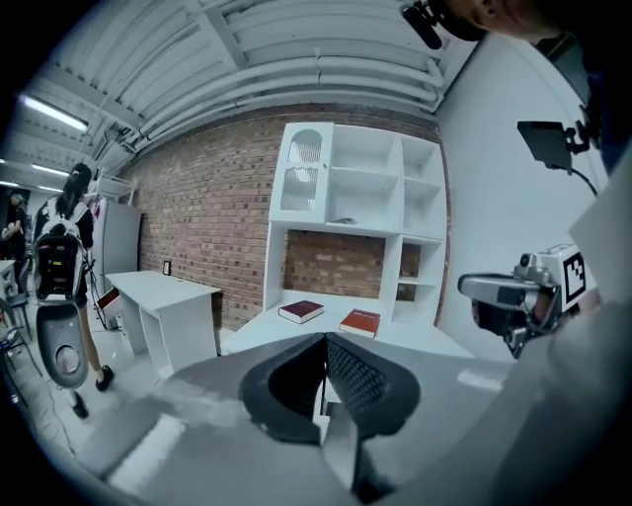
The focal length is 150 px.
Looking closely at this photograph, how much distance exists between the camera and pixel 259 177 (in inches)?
42.70

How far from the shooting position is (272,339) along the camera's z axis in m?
0.531

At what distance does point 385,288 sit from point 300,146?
0.977 meters

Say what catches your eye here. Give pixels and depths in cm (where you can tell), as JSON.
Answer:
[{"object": "red brick wall", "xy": [197, 208], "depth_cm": 114.1}, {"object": "plain white wall", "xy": [494, 167]}, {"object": "ceiling", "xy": [295, 49]}]

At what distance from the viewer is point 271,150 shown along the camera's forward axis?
1074 mm

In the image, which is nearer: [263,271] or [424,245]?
[424,245]

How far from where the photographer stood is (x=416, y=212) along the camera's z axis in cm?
90.5

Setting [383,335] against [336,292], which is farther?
[336,292]

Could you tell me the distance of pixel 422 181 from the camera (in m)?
0.693

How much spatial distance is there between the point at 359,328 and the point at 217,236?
125.4cm

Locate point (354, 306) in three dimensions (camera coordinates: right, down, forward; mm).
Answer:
(238, 341, 939)

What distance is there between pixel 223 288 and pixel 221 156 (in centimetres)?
122.1

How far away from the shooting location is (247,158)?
3.586 feet

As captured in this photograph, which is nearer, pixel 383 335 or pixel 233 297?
pixel 383 335

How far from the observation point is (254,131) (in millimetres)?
1088

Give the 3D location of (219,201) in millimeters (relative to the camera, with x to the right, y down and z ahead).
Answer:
(-854, -472, 1118)

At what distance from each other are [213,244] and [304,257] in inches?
31.83

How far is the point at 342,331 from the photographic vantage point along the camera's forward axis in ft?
2.128
